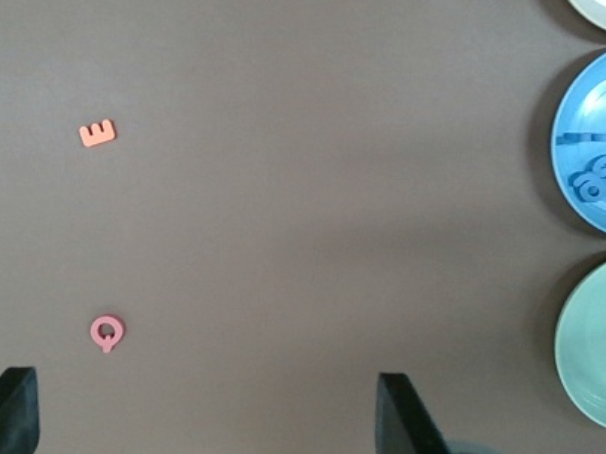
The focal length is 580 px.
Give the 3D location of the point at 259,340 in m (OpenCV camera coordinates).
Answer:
(-0.046, 0.117, 0.612)

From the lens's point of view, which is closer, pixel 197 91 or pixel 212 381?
pixel 197 91

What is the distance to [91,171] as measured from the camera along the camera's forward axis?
0.561 m

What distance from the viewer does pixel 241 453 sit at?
633 mm

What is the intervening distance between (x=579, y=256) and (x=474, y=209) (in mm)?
125

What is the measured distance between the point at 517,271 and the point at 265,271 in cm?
26.3

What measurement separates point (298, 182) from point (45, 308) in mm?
292

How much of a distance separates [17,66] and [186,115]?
0.174 meters

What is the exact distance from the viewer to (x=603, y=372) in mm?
656

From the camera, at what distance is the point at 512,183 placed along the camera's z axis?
0.613 meters

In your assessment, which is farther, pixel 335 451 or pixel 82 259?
pixel 335 451

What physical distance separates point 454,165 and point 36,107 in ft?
1.397

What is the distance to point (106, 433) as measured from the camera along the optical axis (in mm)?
612

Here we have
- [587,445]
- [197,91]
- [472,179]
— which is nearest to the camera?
[197,91]

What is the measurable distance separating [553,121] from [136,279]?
0.455 metres

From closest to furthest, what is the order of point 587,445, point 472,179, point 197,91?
point 197,91 → point 472,179 → point 587,445

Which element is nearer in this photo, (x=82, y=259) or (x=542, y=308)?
(x=82, y=259)

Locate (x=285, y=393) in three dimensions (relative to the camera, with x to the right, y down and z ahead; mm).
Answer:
(-20, 175, 626)

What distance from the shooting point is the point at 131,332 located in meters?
0.595

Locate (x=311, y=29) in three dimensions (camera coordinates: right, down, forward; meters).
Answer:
(0.009, -0.196, 0.561)

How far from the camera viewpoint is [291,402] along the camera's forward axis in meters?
0.628

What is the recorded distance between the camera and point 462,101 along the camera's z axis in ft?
1.941

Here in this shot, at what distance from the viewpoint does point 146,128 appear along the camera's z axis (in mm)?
559
